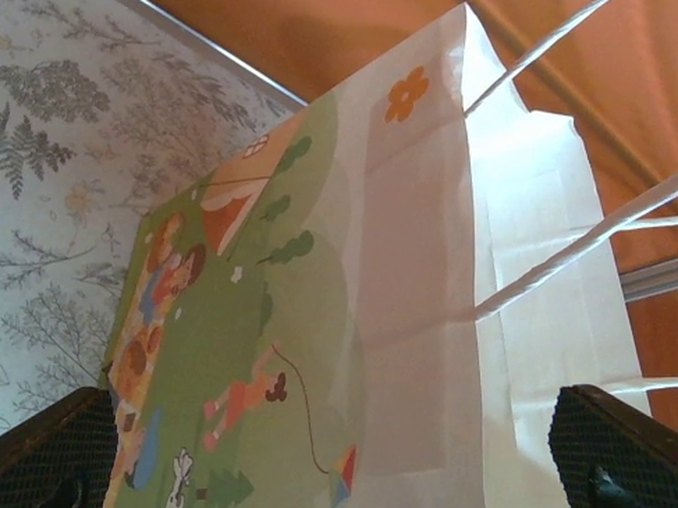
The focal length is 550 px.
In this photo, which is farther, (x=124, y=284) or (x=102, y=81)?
(x=102, y=81)

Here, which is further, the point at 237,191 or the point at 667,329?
the point at 667,329

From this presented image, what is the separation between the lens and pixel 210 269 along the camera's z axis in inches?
10.98

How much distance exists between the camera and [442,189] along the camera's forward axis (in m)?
0.183

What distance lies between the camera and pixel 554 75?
0.557m

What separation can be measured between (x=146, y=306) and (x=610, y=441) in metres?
0.285

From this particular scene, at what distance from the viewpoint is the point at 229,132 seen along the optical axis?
473 millimetres

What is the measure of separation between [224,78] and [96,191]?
180mm

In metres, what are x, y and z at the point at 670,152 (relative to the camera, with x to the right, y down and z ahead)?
(0.399, -0.123, 0.654)

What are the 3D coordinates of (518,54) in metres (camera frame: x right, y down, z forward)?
(0.179, -0.199, 0.535)

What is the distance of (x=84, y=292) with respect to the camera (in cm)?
34.2

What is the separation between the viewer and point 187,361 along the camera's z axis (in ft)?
0.848

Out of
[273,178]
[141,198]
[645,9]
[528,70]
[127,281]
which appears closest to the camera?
[273,178]

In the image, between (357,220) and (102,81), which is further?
(102,81)

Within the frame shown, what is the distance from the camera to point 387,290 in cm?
18.4

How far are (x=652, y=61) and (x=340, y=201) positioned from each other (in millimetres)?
476

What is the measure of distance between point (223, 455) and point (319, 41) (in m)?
0.425

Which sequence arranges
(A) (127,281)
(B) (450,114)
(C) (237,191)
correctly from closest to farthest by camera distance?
1. (B) (450,114)
2. (C) (237,191)
3. (A) (127,281)

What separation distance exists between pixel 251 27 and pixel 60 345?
13.43 inches

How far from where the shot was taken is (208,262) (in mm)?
285

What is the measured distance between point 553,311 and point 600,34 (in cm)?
37.7

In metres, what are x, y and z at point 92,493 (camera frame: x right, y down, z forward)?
(-0.040, 0.039, 0.088)

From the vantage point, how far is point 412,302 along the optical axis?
6.87 inches
